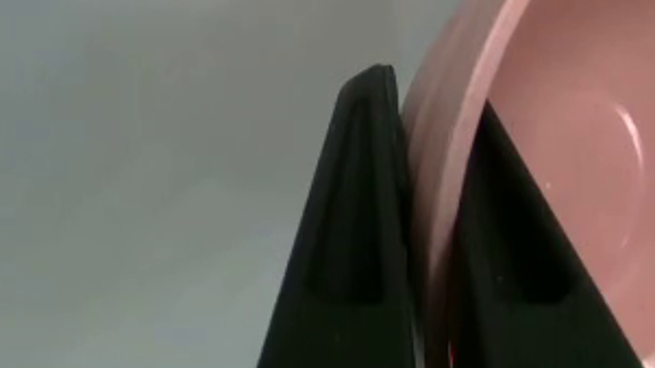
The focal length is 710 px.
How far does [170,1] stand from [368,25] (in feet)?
0.232

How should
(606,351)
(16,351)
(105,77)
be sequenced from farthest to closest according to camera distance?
(16,351) → (105,77) → (606,351)

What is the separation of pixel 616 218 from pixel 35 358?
0.157 metres

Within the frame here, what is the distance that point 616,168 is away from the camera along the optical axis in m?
0.174

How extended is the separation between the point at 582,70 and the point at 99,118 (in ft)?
0.358

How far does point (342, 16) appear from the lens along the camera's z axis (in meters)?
0.193

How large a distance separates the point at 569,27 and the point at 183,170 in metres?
0.102

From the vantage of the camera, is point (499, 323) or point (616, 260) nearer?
point (499, 323)

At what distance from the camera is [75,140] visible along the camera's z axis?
15.9 cm

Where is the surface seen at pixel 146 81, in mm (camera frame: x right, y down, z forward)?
(-39, -23, 162)

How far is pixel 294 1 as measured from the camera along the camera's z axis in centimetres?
17.6

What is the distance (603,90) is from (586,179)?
0.071 feet

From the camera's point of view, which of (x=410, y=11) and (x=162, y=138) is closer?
(x=162, y=138)

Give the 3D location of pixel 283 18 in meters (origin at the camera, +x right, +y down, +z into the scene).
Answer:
(-0.010, -0.041, 0.177)

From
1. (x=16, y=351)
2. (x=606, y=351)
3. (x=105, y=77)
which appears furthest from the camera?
(x=16, y=351)

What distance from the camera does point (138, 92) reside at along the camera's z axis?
0.162 metres

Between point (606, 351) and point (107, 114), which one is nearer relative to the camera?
point (606, 351)

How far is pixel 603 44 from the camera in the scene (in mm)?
161

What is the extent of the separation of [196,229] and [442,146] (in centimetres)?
13.1

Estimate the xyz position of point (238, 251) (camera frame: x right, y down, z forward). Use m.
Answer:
(-0.028, 0.022, 0.241)

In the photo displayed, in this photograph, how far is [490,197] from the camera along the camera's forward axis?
0.100 m

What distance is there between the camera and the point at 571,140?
0.167m

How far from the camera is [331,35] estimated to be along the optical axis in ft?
0.643
